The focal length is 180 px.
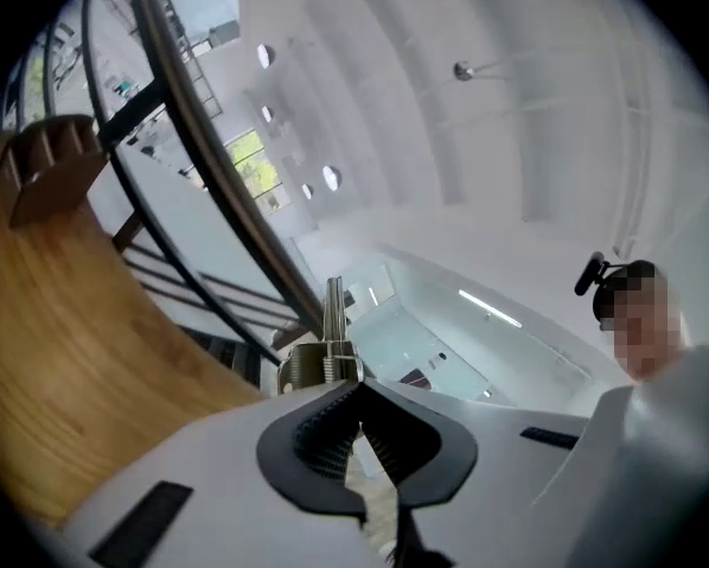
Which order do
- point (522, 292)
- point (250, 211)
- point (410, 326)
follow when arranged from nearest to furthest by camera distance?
1. point (250, 211)
2. point (522, 292)
3. point (410, 326)

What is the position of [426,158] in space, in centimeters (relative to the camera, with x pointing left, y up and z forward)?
(-128.1, 229.1, 277.7)

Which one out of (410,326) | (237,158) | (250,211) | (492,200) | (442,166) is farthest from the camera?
(237,158)

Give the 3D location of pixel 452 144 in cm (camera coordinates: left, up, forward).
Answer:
(-148.8, 217.7, 218.6)

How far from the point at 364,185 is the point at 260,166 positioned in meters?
3.961

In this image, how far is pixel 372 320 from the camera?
403.5 centimetres

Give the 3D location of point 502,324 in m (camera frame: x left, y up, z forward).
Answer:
(-2.676, -0.712, 2.672)

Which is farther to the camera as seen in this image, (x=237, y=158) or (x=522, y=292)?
(x=237, y=158)

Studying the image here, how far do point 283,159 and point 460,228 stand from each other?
5.853 metres

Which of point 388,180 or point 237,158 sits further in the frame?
point 237,158

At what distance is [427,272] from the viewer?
6.702ft

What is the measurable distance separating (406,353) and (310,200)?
588.7 cm

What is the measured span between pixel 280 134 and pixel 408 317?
6654 millimetres

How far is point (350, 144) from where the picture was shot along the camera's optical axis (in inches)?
159.26

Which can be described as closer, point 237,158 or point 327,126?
point 327,126

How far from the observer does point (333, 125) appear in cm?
398.2

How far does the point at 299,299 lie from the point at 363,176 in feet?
16.693

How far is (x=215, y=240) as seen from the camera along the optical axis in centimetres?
152.8

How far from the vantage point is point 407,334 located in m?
3.630

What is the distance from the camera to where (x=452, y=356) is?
9.360 feet

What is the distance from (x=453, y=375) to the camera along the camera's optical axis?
2.603 metres

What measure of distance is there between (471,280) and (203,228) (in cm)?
256.7

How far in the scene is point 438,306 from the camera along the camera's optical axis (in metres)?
3.699
